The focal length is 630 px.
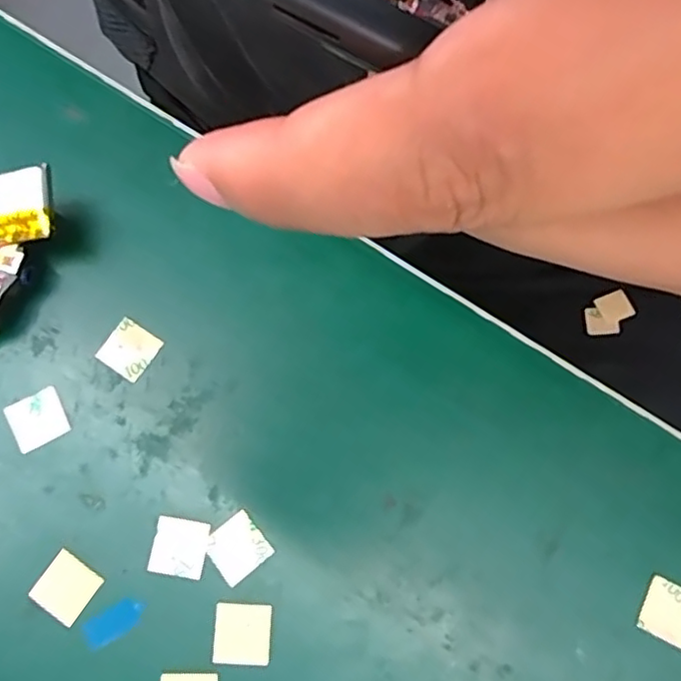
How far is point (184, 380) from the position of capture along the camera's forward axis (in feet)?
0.632

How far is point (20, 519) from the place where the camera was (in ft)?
0.600

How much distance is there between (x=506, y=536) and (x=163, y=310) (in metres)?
0.124

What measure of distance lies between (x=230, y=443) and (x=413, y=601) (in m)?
0.069

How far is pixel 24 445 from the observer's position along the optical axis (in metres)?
0.187

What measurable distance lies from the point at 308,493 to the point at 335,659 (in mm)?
45

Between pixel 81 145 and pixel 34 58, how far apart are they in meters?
0.037

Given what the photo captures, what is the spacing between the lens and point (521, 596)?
177 millimetres

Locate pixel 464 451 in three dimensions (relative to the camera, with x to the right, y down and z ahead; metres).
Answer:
(0.037, 0.033, 0.186)

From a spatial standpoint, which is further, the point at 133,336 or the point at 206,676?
the point at 133,336

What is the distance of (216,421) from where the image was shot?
19.0 centimetres

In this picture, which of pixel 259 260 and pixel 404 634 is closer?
pixel 404 634

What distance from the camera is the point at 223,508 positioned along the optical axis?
0.183 m

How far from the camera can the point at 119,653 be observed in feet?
0.568

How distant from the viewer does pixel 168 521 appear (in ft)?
0.597

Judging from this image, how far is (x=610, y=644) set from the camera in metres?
0.174

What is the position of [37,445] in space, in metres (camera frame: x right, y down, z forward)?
(-0.090, 0.031, 0.187)

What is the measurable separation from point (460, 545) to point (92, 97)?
0.188m

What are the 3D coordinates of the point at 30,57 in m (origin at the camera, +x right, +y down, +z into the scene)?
(-0.107, -0.098, 0.218)
